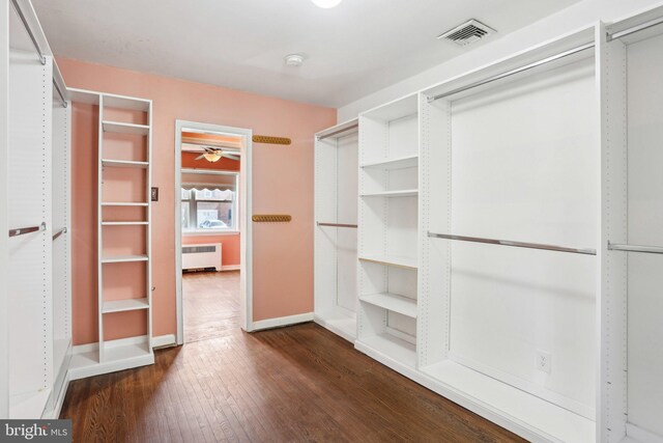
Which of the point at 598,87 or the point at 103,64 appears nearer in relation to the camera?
the point at 598,87

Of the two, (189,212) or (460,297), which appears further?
(189,212)

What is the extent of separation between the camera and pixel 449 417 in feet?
7.34

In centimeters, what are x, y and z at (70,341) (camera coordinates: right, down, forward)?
(-215, 99, 291)

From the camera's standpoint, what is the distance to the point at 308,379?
2766 millimetres

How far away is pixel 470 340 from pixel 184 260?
6.25 m

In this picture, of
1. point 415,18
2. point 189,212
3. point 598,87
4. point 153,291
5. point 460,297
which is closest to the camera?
point 598,87

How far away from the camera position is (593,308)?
204 cm

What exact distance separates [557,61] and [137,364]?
3.74 meters

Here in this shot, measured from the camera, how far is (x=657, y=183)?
5.86ft

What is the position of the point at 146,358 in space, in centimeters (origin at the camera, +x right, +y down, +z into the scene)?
(-156, 115, 297)

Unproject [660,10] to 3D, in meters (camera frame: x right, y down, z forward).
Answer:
(1.41, -0.90, 1.51)

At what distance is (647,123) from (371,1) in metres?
1.65

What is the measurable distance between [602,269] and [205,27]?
2771mm

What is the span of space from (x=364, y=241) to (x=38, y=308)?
2.43m

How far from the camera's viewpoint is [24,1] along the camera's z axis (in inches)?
57.6

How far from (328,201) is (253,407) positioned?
2.47m

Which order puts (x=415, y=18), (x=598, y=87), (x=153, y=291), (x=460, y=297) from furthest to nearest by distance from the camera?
(x=153, y=291), (x=460, y=297), (x=415, y=18), (x=598, y=87)

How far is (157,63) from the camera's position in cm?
304

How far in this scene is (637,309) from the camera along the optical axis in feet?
6.09

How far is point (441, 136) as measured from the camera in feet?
9.19

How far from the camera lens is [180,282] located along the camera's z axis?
340 centimetres

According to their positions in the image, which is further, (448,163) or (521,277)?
(448,163)
